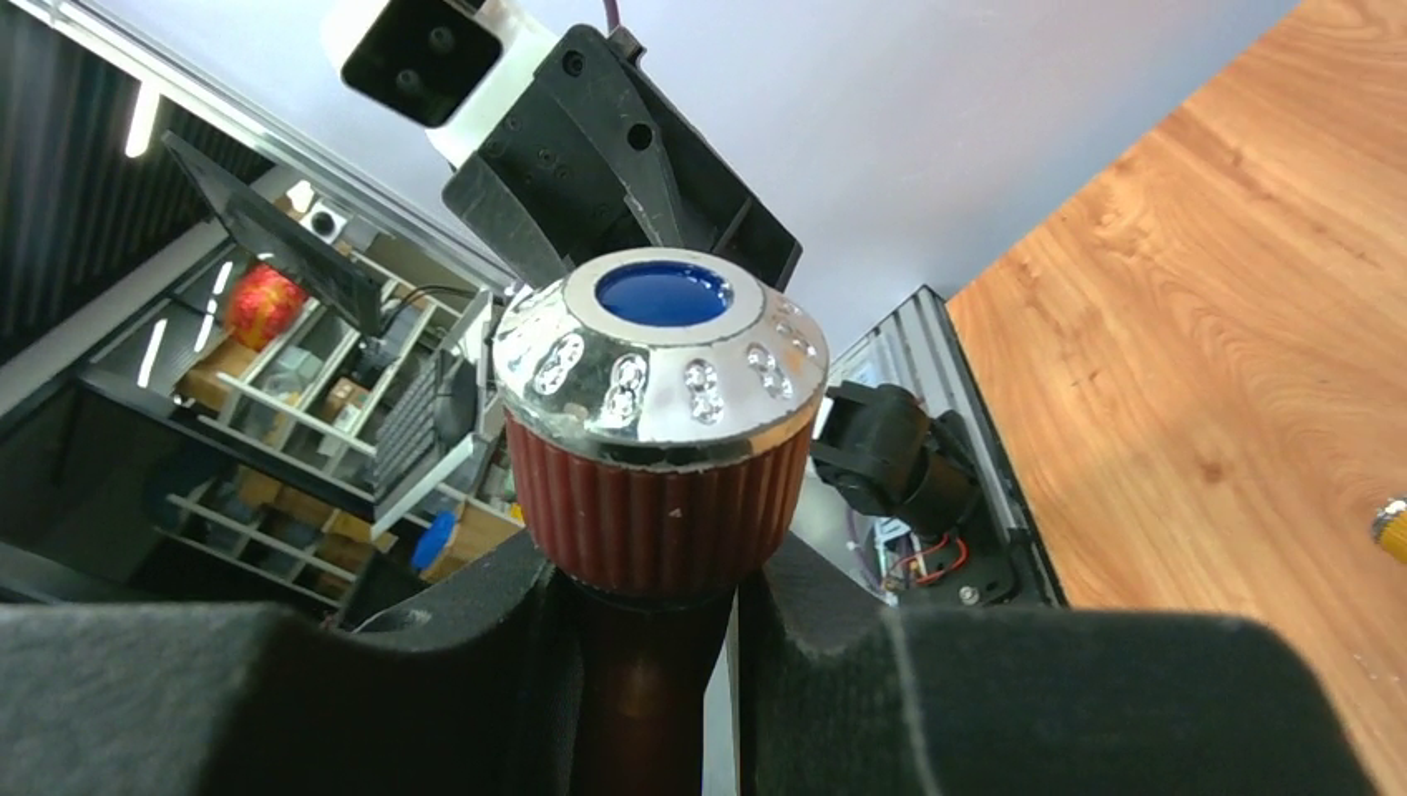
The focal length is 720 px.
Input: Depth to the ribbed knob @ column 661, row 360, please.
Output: 2.8 inches
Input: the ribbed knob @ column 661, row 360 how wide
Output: 1.3 inches
